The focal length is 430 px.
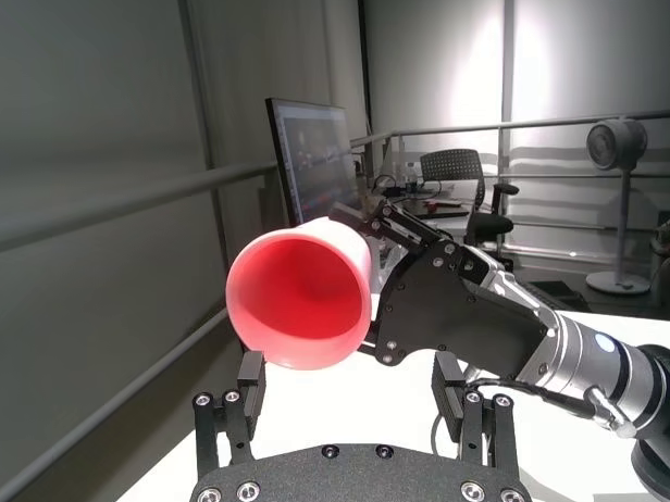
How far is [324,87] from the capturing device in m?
2.28

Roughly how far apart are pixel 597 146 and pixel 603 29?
0.70 meters

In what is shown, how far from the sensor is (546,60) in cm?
262.9

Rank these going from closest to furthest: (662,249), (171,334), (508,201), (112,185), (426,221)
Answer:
(112,185)
(171,334)
(426,221)
(662,249)
(508,201)

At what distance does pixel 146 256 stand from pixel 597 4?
2.81m

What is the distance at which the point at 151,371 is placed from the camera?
2.661 feet

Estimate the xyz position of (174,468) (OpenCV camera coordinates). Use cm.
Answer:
(-16.1, 21.9, 42.3)

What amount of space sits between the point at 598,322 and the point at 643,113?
2512 millimetres

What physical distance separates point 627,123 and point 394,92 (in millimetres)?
1458

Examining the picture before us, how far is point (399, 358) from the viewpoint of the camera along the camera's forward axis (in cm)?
27.0

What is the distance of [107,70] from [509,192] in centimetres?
235.8

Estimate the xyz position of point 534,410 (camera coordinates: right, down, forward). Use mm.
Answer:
(218, 175, 468)

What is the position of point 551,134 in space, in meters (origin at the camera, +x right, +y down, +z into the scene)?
(1.405, -0.758, 2.762)

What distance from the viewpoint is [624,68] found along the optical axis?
2481 mm

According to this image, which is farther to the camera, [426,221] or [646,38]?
[646,38]

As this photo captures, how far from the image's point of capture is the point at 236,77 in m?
1.43

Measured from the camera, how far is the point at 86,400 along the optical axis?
0.89 meters

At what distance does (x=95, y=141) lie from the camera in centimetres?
90.7

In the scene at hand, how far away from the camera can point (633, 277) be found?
2593 millimetres

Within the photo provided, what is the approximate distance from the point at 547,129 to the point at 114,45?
8.626 feet

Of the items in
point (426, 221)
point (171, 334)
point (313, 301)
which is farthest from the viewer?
point (426, 221)

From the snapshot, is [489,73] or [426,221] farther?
[489,73]
